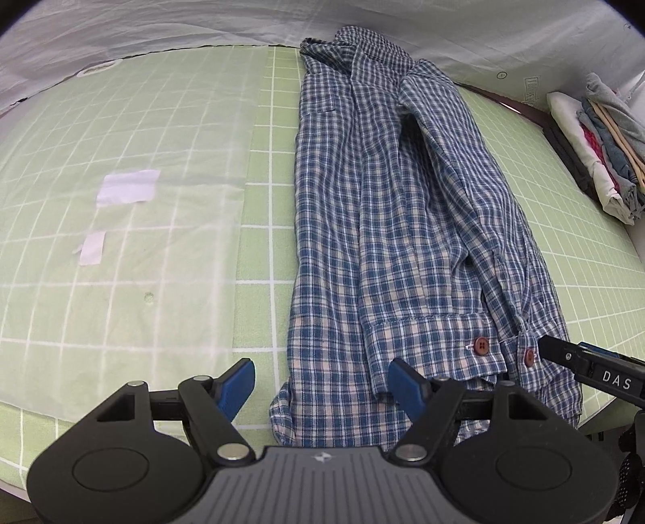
- Let me know whether point [390, 258] is farther from the camera than 99 mm.
Options: No | Yes
- Yes
- Can you tell how far point [231, 46] is from the camera?
Options: 250 mm | 389 mm | 161 mm
- 389 mm
- Which is closest to the camera between point [154, 180] and point [484, 398]?
Options: point [484, 398] | point [154, 180]
- point [484, 398]
- Pick the farther one: the green grid table cover located at [258, 226] or point [446, 426].
Options: point [446, 426] | the green grid table cover located at [258, 226]
- the green grid table cover located at [258, 226]
- From the camera, how far is point [240, 188]?
Options: 116 mm | 459 mm | 231 mm
- 231 mm
- Tell me how far into the scene point [502, 286] sits, measured from the camera.
Options: 180 mm | 100 mm | 324 mm | 55 mm
- 180 mm
